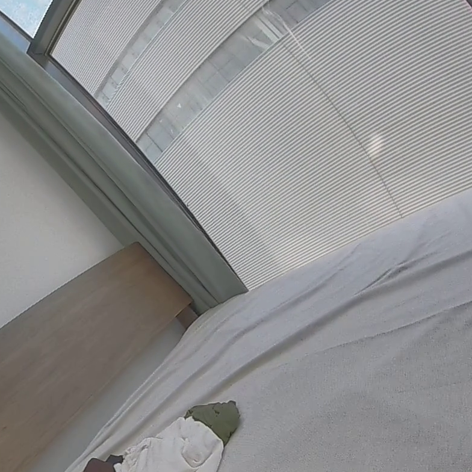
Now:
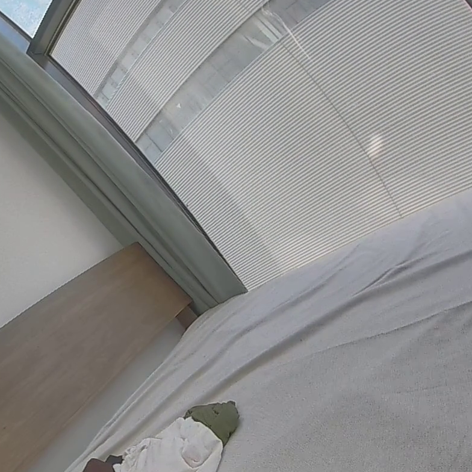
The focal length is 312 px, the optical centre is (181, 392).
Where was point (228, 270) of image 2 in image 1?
[228, 270]
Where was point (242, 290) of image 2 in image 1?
[242, 290]
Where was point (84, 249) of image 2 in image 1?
[85, 249]
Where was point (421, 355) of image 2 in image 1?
[421, 355]
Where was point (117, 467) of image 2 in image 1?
[118, 467]
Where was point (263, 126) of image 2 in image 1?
[264, 126]
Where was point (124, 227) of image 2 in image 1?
[125, 227]
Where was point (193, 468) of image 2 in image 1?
[194, 467]
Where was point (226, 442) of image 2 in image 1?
[226, 441]
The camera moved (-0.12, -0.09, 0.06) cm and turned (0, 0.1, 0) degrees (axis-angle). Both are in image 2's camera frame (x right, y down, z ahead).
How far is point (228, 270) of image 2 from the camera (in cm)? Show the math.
Same point in image 1: (228, 270)
Lens distortion: too large to triangulate
Depth by eye ≈ 127.9 cm
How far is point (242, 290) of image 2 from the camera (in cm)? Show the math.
Same point in image 1: (242, 290)
Lens distortion: small
Corrected for the turn = (242, 290) rotated by (0, -0.1, 0) degrees = (241, 290)
Shift in x = 241 − 242 = -1 px, too small to triangulate
Depth by eye ≈ 131.4 cm
